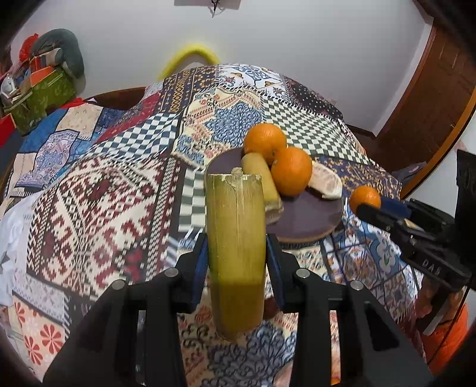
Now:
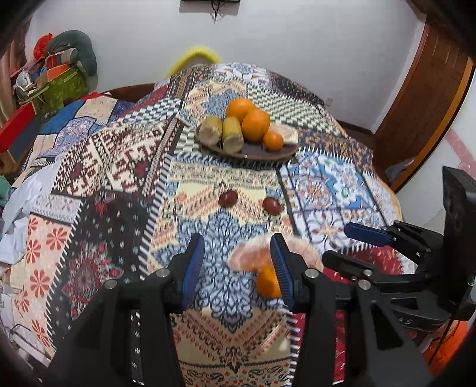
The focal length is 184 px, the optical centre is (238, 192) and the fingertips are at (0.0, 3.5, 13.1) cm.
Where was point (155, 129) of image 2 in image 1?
[144, 184]
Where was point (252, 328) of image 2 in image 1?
out of view
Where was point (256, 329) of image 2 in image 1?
out of view
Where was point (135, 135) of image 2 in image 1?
[115, 196]
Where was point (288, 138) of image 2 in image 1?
[332, 190]
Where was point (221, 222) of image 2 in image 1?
[262, 340]
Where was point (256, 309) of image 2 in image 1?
out of view
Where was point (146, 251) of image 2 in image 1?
out of view
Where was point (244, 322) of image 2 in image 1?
out of view
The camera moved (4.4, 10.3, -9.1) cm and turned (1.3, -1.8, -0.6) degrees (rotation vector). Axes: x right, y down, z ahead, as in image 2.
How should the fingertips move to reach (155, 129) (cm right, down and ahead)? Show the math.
In image 1: (144, 184)
Lens distortion: too large to triangulate
Depth by eye ≈ 28.1 cm
Right of the camera ≈ -14.4 cm
Down from the camera ≈ -10.8 cm
From the fingertips = (right, down, depth) - fingertips = (-14.4, -10.8, 28.1) - (0.0, 3.5, 13.1) = (-14.4, -14.3, 15.0) cm
Between the fingers? no
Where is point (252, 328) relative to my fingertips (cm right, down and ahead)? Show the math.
In image 1: out of view, so can't triangulate
Depth by eye ≈ 12.8 cm
Right of the camera ≈ 1.2 cm
Down from the camera ≈ 12.0 cm
From the fingertips = (right, down, depth) - fingertips = (1.2, 12.0, 12.8) - (0.0, 3.5, 13.1) = (1.2, 8.5, -0.3) cm
Between the fingers? no
